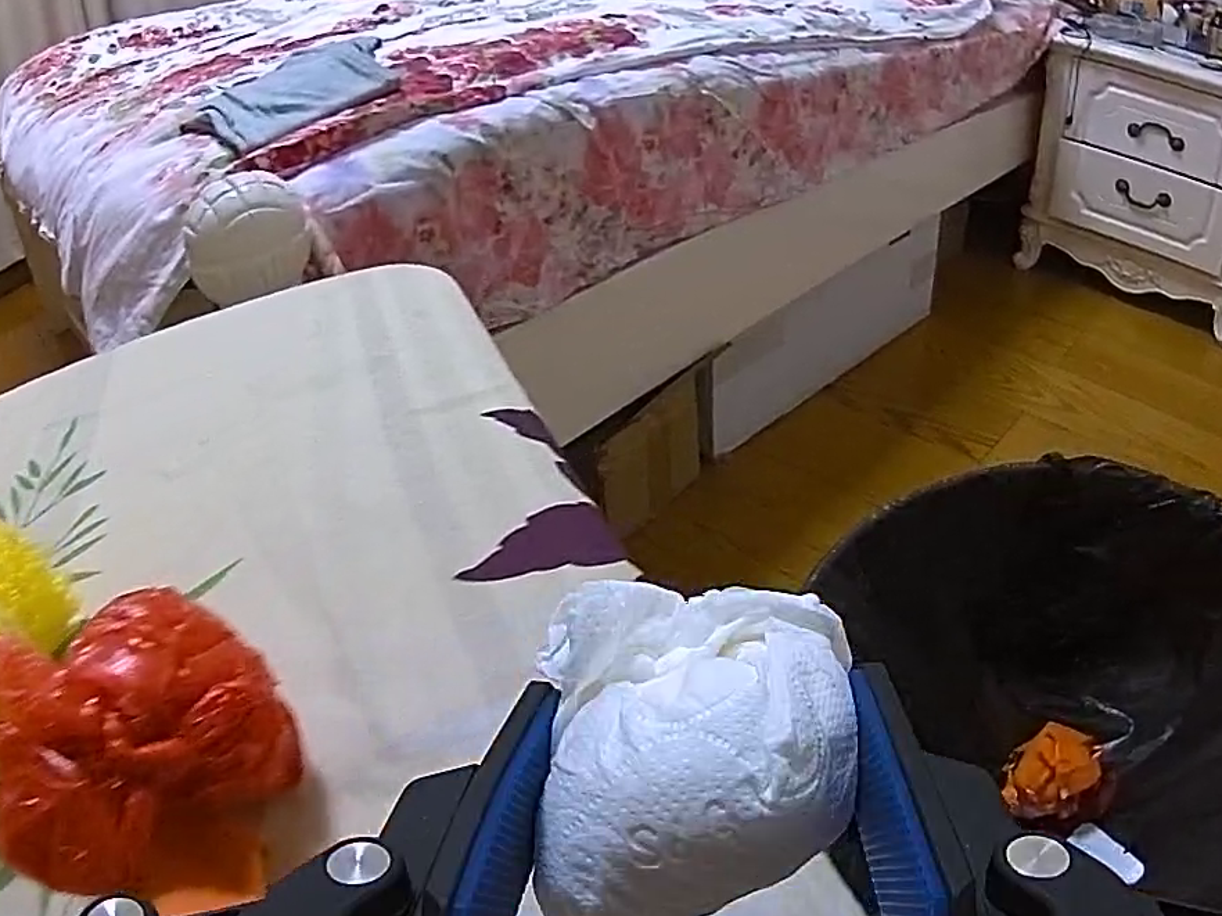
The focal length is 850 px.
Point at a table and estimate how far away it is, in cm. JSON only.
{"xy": [305, 446], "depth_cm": 27.2}
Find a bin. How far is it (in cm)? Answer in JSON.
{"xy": [1164, 585], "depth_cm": 36.1}
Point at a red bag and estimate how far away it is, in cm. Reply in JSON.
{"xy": [132, 758], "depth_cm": 12.9}
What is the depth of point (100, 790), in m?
0.12
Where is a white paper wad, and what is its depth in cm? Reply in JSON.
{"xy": [693, 779], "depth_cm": 9.4}
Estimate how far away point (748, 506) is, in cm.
119.4
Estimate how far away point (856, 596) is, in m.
0.32
